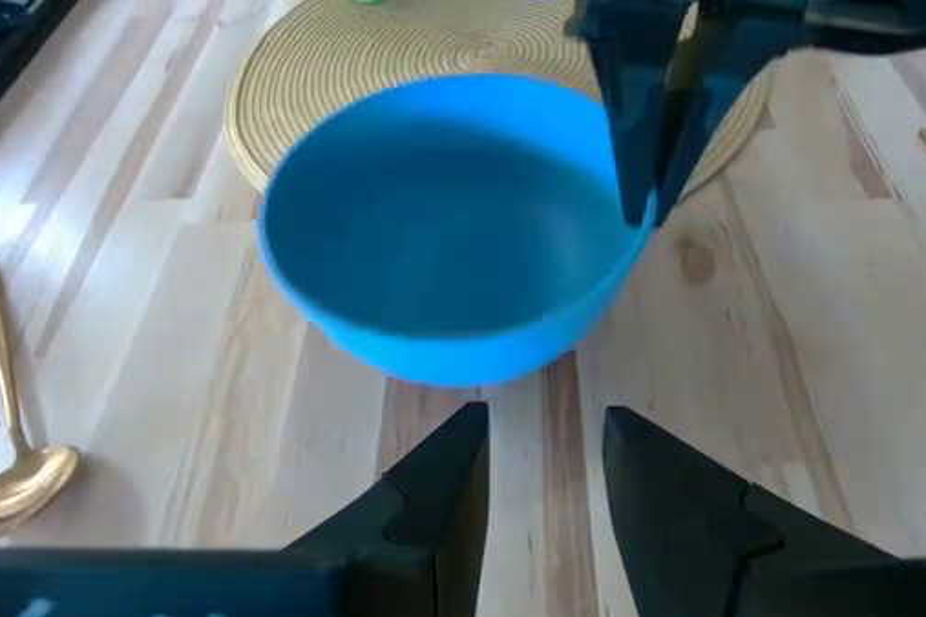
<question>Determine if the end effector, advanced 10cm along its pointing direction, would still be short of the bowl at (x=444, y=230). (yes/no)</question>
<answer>Yes</answer>
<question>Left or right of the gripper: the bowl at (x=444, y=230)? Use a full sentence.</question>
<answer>The side of the gripper that the bowl at (x=444, y=230) is on is the left.</answer>
